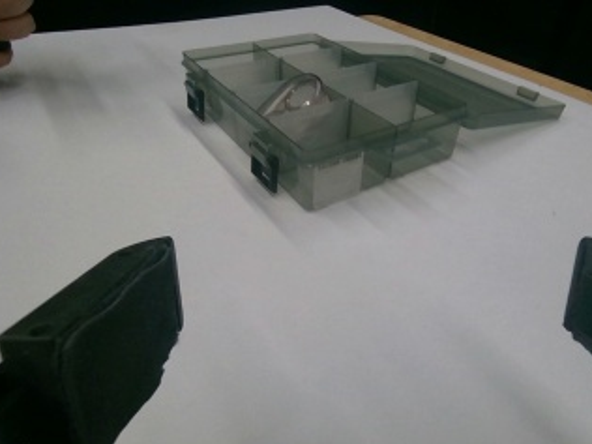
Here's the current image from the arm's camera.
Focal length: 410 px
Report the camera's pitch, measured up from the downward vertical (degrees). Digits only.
51
